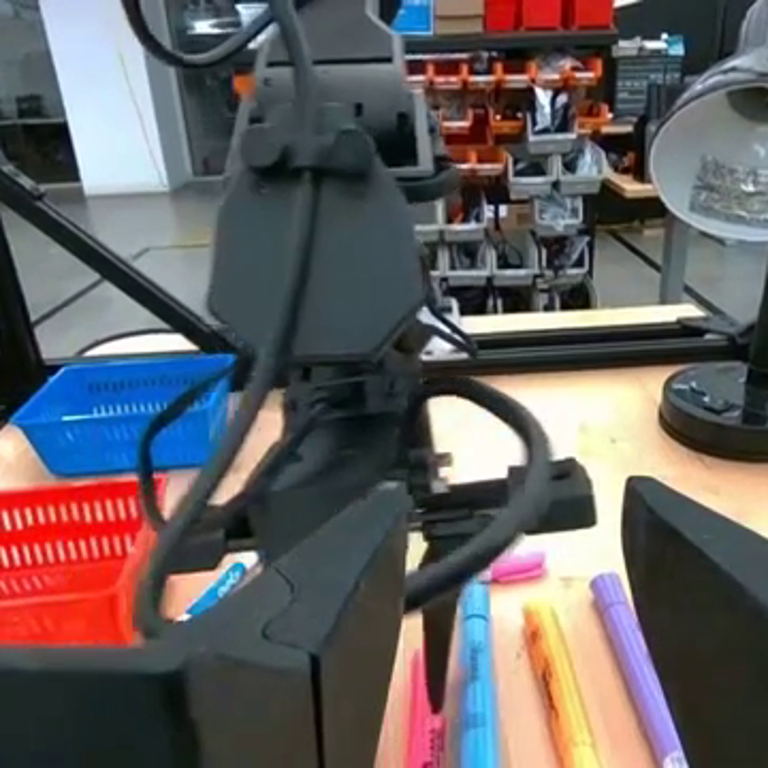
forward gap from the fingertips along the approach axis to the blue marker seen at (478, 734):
13.6 cm
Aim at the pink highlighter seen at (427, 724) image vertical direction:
Down
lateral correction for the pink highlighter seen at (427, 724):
1.8 cm left
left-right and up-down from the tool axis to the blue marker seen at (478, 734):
0.5 cm right, 19.7 cm down
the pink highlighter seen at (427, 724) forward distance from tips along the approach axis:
14.8 cm
